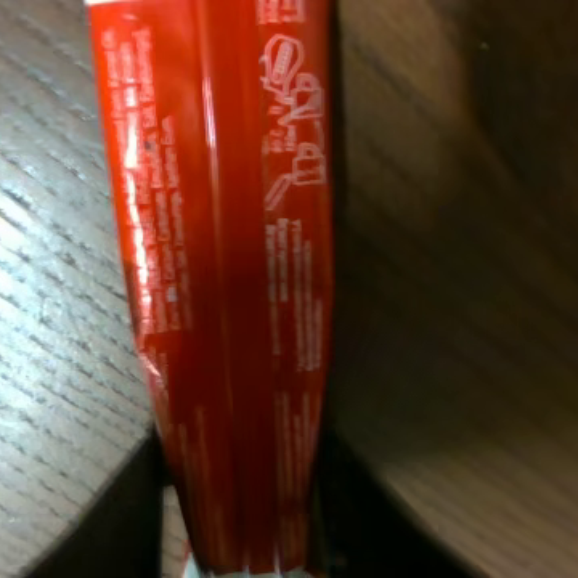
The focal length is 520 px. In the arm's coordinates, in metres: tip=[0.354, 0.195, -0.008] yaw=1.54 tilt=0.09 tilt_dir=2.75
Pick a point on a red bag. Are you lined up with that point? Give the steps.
Red bag: at (212, 66)
Where the gripper would land: (226, 478)
Error right in the picture ~ -0.002 m
Error up in the picture ~ 0.069 m
Picture right, in the arm's axes = (cos(yaw), sin(yaw)) = (cos(1.54), sin(1.54)) = (0.031, 1.000)
Picture up, in the arm's axes = (-sin(yaw), cos(yaw)) = (-1.000, 0.031)
Move = error right * picture right + error up * picture up = -0.002 * (0.031, 1.000) + 0.069 * (-1.000, 0.031) = (-0.069, 0.000) m
Target = tip + move = (0.354, 0.195) + (-0.069, 0.000) = (0.285, 0.195) m
Length of the move = sqrt((-0.069)**2 + 0.000**2) = 0.069 m
Lined up (within 0.02 m)? 0.069 >= 0.02, so no
